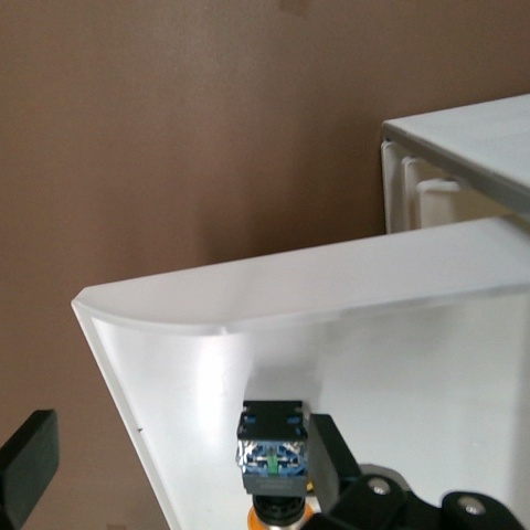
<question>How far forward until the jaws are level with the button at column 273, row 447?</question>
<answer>4.5 cm</answer>
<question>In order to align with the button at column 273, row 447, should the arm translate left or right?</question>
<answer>Right</answer>
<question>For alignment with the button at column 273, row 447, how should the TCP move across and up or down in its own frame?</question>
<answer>Right 4.0 cm / down 3.6 cm</answer>
